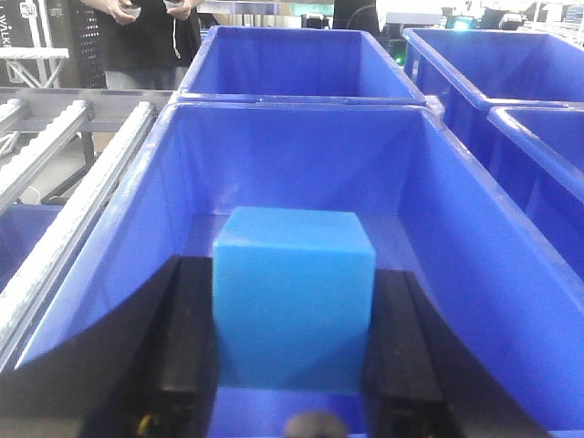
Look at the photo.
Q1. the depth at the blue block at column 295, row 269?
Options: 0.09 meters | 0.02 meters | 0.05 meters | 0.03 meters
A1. 0.09 meters

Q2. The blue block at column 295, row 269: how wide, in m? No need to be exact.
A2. 0.03 meters.

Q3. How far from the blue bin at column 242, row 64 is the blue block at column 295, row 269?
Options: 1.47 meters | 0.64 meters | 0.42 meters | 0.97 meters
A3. 0.97 meters

